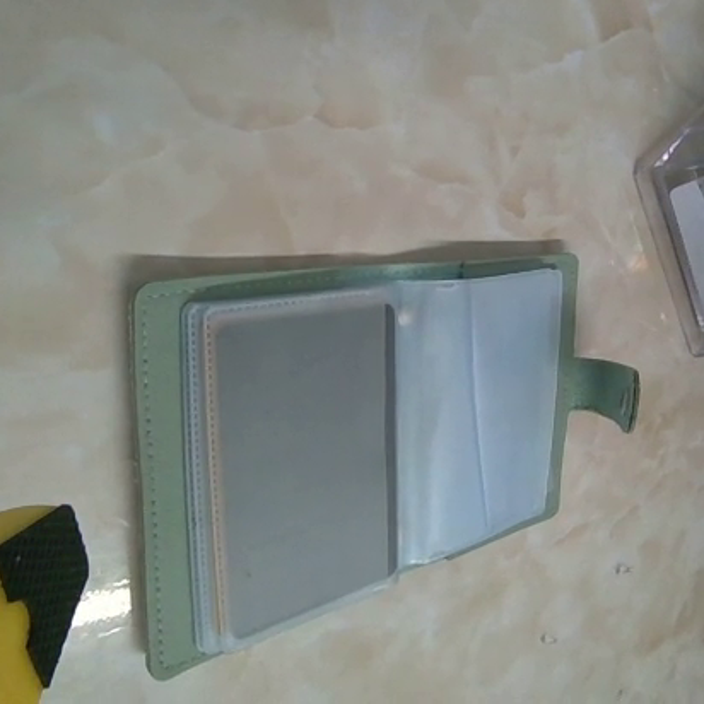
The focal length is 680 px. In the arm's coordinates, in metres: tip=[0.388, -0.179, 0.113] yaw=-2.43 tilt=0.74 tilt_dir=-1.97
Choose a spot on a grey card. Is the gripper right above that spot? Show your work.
Grey card: pixel (306, 467)
Going straight down, the gripper lands at: (173, 393)
Gap right in the image: about 0.034 m
Gap up in the image: about -0.027 m
Image right, in the arm's axes = (cos(yaw), sin(yaw)) = (cos(-2.43), sin(-2.43)) = (-0.757, -0.653)
Image up, in the arm's axes = (-sin(yaw), cos(yaw)) = (0.653, -0.757)
Move = gap right * image right + gap up * image up = 0.034 * (-0.757, -0.653) + (-0.027) * (0.653, -0.757) = (-0.043, -0.002) m
Target = tip + move = (0.388, -0.179) + (-0.043, -0.002) = (0.345, -0.181) m
Distance to move = sqrt((-0.043)^2 + (-0.002)^2) = 0.043 m
Lined up (within 0.02 m)? 0.043 >= 0.02, so no
